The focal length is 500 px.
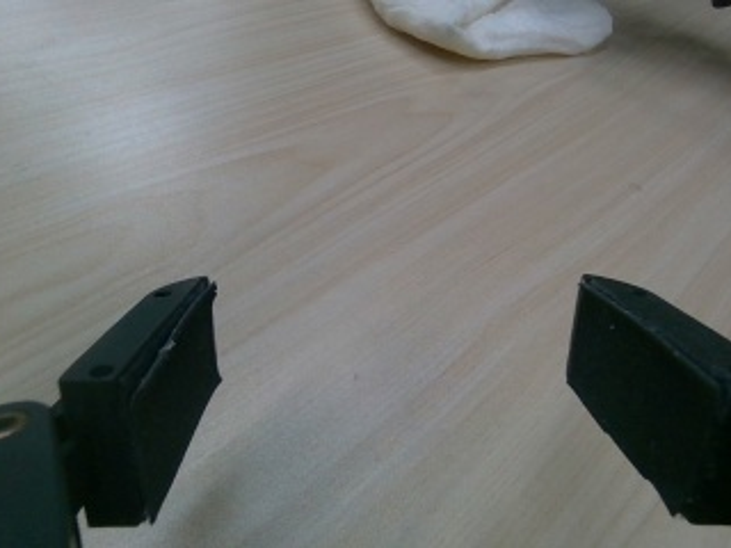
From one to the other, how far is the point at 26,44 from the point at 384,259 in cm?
20.1

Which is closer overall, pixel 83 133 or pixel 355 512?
pixel 355 512

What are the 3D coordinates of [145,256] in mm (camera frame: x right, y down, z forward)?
(-74, -6, 164)

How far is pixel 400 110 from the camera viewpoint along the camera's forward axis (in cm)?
24.5

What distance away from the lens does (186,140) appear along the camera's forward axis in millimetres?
203

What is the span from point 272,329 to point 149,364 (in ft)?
0.285

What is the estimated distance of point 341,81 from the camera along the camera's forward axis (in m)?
0.253

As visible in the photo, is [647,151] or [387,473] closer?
[387,473]

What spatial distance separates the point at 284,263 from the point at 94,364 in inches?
4.31

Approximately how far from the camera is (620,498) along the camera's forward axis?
0.467 feet

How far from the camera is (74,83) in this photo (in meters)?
0.213

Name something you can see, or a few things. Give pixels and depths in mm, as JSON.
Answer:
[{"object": "cloth", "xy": [494, 26], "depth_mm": 295}]

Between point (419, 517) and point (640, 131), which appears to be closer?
point (419, 517)

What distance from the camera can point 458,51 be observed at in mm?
285

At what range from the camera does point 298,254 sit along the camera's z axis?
0.177 m

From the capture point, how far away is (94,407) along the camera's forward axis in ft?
0.203

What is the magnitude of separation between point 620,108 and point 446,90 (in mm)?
104

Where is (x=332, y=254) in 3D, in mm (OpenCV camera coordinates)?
(-12, -7, 180)
